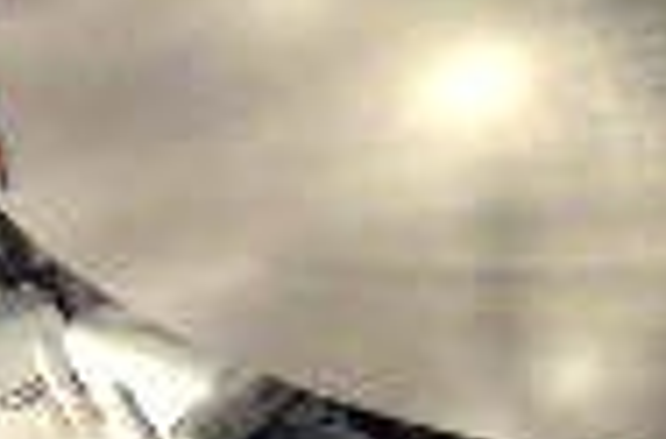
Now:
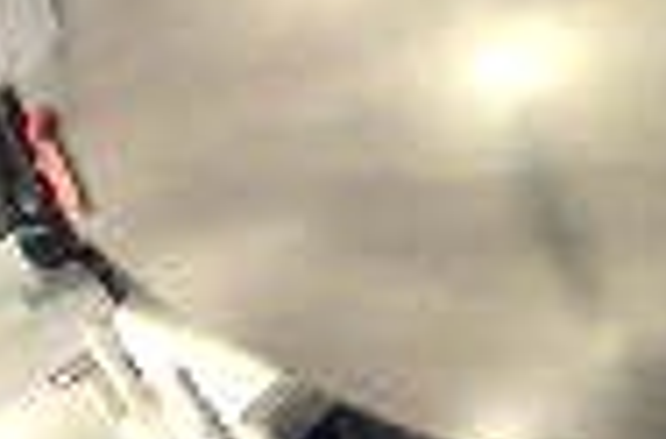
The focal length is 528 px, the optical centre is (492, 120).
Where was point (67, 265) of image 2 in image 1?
[21, 286]
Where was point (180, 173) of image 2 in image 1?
[62, 96]
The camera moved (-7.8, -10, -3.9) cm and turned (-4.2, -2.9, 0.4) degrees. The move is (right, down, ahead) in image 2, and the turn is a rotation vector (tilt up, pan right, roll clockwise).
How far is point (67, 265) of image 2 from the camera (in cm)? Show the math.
Same point in image 1: (21, 286)
Lens distortion: too large to triangulate
Depth by eye ≈ 369.1 cm
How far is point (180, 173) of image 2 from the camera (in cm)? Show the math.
Same point in image 1: (62, 96)
Lens distortion: too large to triangulate
Depth by eye ≈ 46.1 cm
